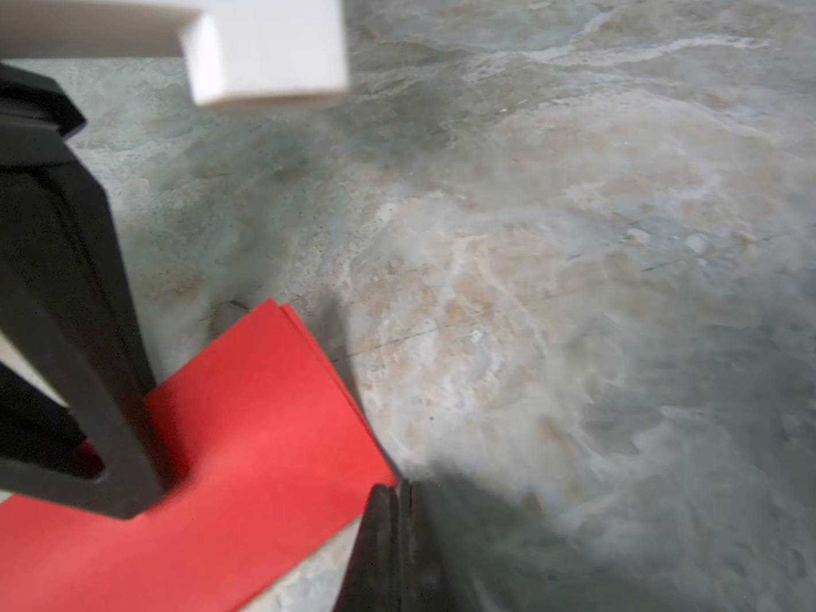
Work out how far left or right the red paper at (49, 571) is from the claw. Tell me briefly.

About 9.0 cm to the left, I think.

